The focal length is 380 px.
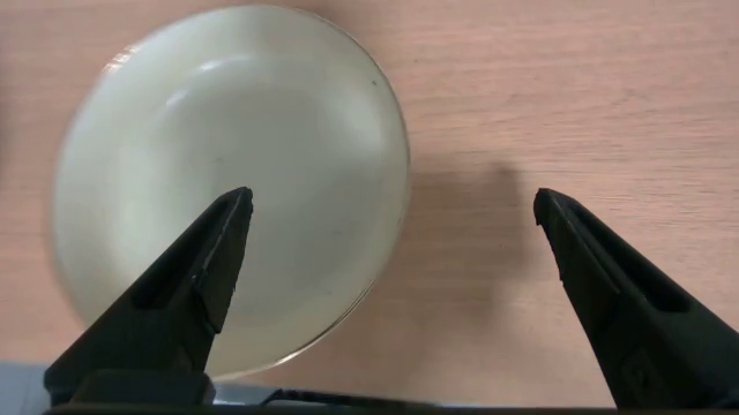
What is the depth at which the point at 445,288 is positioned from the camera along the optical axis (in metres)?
0.165

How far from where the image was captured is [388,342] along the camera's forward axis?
162 millimetres

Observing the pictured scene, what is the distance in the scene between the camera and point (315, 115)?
0.583 ft

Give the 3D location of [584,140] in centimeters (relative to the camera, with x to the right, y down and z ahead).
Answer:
(9.9, -3.1, 17.2)

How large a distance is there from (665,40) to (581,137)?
62mm

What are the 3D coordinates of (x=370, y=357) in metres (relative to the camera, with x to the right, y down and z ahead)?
(0.000, 0.065, 0.161)

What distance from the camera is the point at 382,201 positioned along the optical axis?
16.8cm

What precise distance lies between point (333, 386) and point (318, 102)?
128mm

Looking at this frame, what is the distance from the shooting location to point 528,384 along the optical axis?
5.92 inches

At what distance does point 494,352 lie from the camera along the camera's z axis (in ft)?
0.509

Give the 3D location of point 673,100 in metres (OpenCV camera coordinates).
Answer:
(0.140, -0.049, 0.172)

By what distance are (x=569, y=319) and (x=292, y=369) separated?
11.9 cm

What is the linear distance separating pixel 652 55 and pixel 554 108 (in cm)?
5.3

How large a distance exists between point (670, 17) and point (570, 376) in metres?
0.169

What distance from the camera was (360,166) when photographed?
0.174m

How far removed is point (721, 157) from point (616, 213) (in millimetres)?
52

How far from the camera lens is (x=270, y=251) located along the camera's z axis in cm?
17.5

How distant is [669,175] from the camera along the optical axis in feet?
0.538
